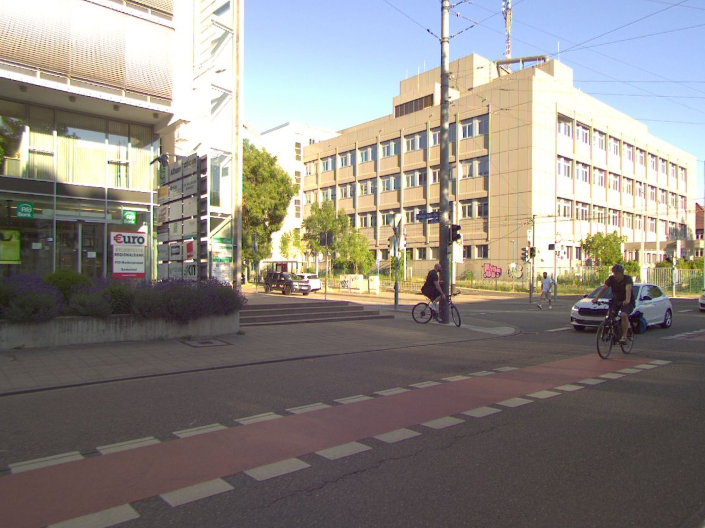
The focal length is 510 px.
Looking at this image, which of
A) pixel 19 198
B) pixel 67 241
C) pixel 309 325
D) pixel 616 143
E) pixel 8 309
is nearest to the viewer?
pixel 8 309

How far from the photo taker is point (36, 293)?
30.3ft

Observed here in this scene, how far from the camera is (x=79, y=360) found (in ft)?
27.6

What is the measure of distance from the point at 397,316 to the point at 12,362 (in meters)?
12.2

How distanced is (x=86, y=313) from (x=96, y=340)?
1.90ft

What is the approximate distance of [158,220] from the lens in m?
13.3

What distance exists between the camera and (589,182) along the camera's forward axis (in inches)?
2523

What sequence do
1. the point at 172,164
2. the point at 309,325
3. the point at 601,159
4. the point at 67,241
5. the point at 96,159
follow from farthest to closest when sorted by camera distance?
the point at 601,159 → the point at 67,241 → the point at 96,159 → the point at 309,325 → the point at 172,164

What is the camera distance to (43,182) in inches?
700

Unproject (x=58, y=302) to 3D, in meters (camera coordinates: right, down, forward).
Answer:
(-5.88, 0.73, 9.73)

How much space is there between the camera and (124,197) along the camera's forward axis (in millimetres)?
19784

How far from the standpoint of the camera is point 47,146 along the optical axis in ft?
59.5

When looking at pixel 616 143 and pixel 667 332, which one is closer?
pixel 667 332

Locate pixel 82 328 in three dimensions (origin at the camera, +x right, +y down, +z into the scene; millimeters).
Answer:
(-5360, 1242, 9676)

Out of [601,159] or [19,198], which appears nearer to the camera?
[19,198]

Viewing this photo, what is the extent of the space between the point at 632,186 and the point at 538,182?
27.3 metres

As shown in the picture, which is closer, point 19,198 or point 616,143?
point 19,198

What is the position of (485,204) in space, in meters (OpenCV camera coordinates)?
(16.67, -7.17, 65.36)

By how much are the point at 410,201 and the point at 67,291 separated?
193 ft

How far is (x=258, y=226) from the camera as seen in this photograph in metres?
33.6

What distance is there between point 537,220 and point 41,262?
38646mm

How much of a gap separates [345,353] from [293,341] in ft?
5.22

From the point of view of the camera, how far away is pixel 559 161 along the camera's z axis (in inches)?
2334
